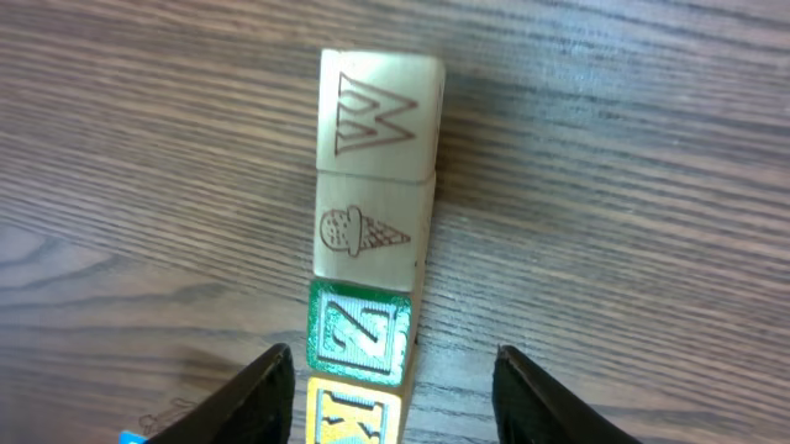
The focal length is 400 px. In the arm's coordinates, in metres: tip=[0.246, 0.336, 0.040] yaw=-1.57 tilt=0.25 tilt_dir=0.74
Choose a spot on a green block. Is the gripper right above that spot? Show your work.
Green block: pixel (361, 316)
Spot straight below the gripper: (402, 330)
Offset right in the picture ≈ -0.012 m
Offset up in the picture ≈ 0.003 m
Picture right, in the arm's axes = (cos(yaw), sin(yaw)) = (cos(-1.57), sin(-1.57)) = (0.001, -1.000)
Picture up, in the arm's axes = (-sin(yaw), cos(yaw)) = (1.000, 0.001)
Move = offset right × picture right + offset up × picture up = -0.012 × (0.001, -1.000) + 0.003 × (1.000, 0.001) = (0.003, 0.012) m
New position = tip + move = (0.246, 0.336) + (0.003, 0.012) = (0.249, 0.348) m
Distance to move = √(0.003² + 0.012²) = 0.012 m
Lined up (within 0.02 m)? 0.012 < 0.02, so yes
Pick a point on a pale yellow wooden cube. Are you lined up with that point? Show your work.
Pale yellow wooden cube: pixel (383, 88)
Spot straight below the gripper: (402, 330)
Offset right in the picture ≈ -0.006 m
Offset up in the picture ≈ 0.064 m
Picture right, in the arm's axes = (cos(yaw), sin(yaw)) = (cos(-1.57), sin(-1.57)) = (0.001, -1.000)
Picture up, in the arm's axes = (-sin(yaw), cos(yaw)) = (1.000, 0.001)
Move = offset right × picture right + offset up × picture up = -0.006 × (0.001, -1.000) + 0.064 × (1.000, 0.001) = (0.064, 0.006) m
New position = tip + move = (0.246, 0.336) + (0.064, 0.006) = (0.310, 0.342) m
Distance to move = √(0.064² + 0.006²) = 0.064 m
Lined up (within 0.02 m)? 0.064 ≥ 0.02, so no
